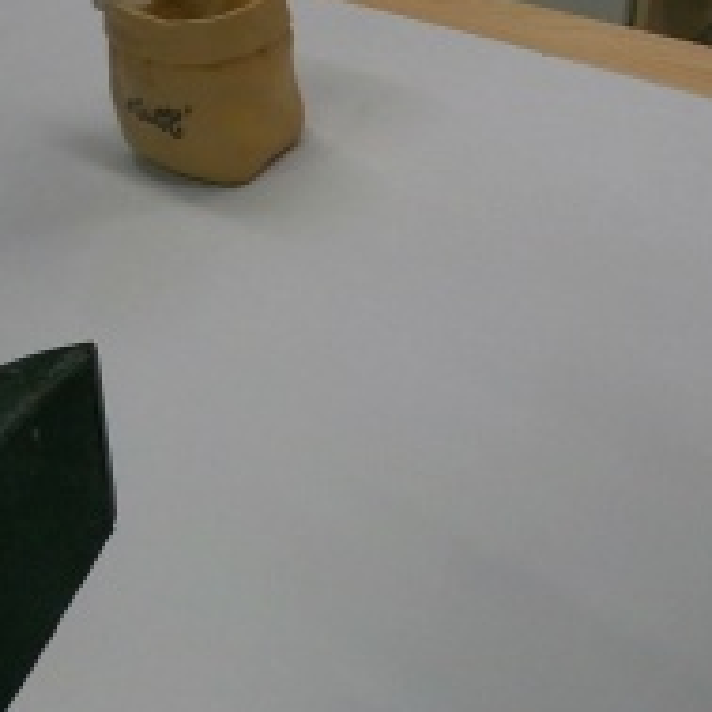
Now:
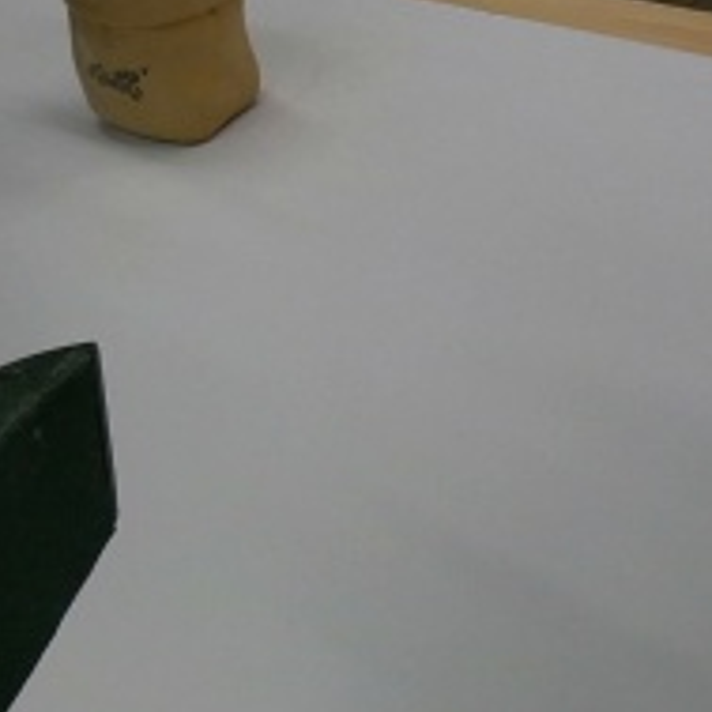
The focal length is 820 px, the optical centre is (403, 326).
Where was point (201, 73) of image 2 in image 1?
[246, 113]
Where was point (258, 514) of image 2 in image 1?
[309, 615]
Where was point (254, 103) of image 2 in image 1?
[297, 143]
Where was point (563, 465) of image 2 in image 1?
[632, 575]
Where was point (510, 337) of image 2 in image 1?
[571, 423]
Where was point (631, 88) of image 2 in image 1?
[688, 145]
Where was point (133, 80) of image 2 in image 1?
[175, 119]
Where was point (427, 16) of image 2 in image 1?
[473, 53]
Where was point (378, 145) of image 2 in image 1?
[426, 195]
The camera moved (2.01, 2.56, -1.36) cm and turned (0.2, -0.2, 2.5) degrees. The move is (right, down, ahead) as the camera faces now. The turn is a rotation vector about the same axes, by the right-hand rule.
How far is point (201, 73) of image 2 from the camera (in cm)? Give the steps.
Match in image 1: (246, 113)
Lens distortion: small
With the camera's turn undone = (246, 113) rotated by (-0.2, 0.2, -2.5) degrees = (240, 123)
Shift in y = 123 - 73 = 50 px
Pixels from centre = 123 - 326 = -203 px
Depth = (focal length · move down - pixels from centre · move ahead) / shift = (820 · 2.56 - (-203) · (-1.36)) / 50 = (2099.2 - 276.08) / 50 = 1823.12 / 50 = 36.5 cm
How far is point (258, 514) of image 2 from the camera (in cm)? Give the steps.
Match in image 1: (309, 615)
Lens distortion: small
With the camera's turn undone = (309, 615) rotated by (-0.2, 0.2, -2.5) degrees = (325, 622)
Shift in y = 622 - 514 = 108 px
Pixels from centre = 622 - 326 = 296 px
Depth = (focal length · move down - pixels from centre · move ahead) / shift = (820 · 2.56 - 296 · (-1.36)) / 108 = (2099.2 - (-402.56)) / 108 = 2501.76 / 108 = 23.2 cm
